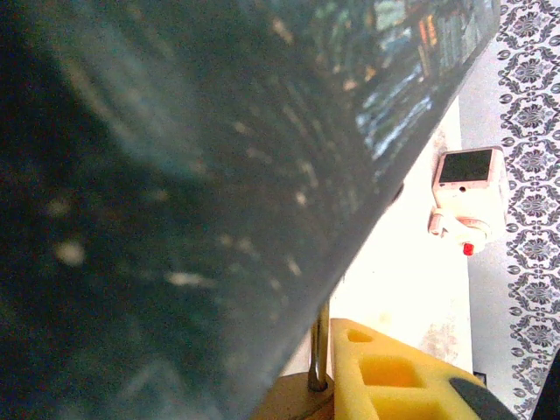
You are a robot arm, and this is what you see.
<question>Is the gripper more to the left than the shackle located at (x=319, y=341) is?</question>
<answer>Yes</answer>
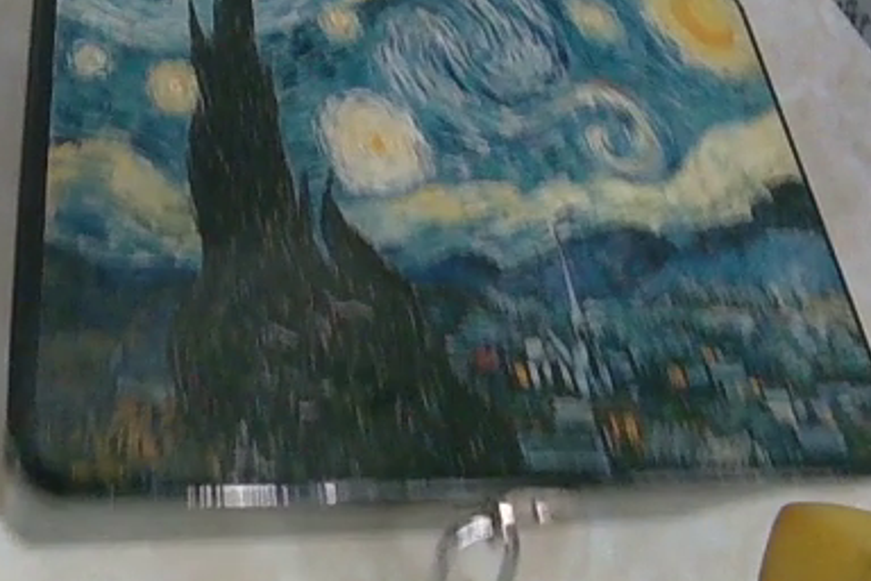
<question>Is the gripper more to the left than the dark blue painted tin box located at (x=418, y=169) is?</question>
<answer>Yes</answer>
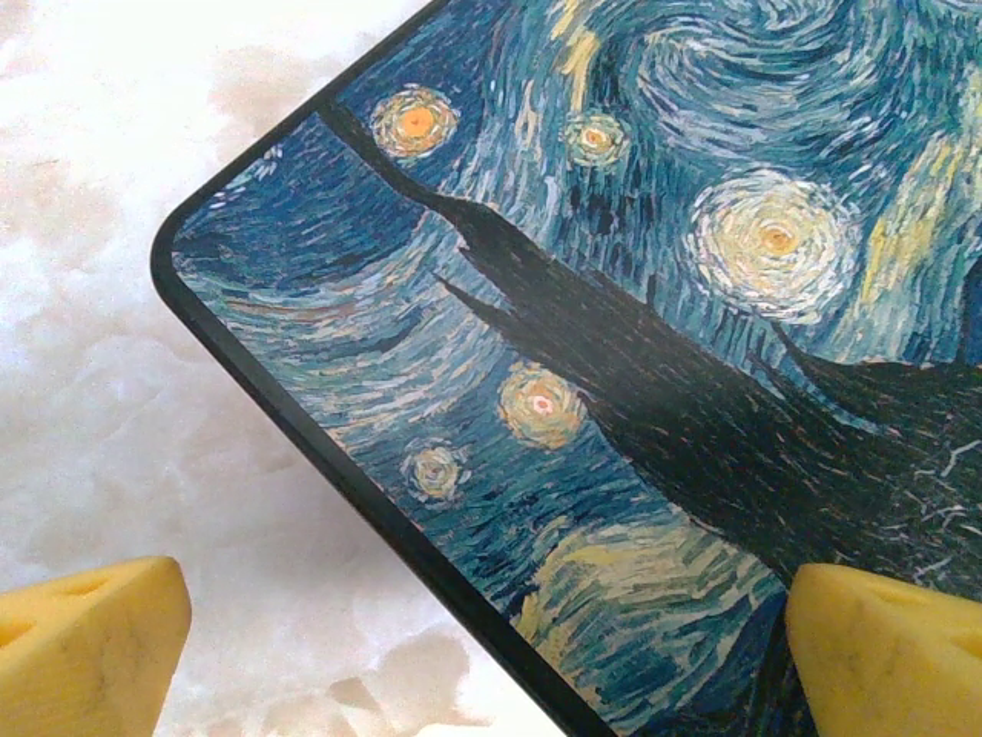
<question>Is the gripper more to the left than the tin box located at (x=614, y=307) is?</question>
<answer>Yes</answer>
